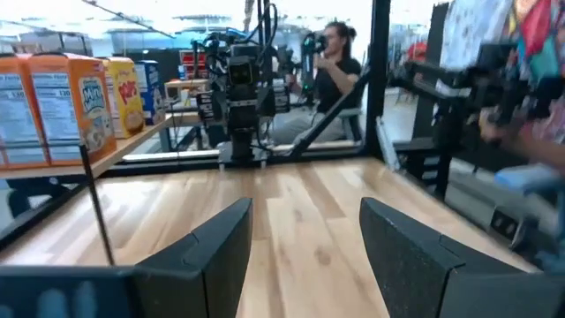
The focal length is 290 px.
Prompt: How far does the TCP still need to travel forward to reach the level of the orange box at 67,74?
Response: around 0.221m

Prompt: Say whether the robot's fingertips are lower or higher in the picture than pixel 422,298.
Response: higher

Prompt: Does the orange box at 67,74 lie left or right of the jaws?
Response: left

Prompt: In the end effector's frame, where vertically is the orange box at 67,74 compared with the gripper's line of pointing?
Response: up by 0.039m

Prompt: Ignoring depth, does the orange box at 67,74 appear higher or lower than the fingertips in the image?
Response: higher

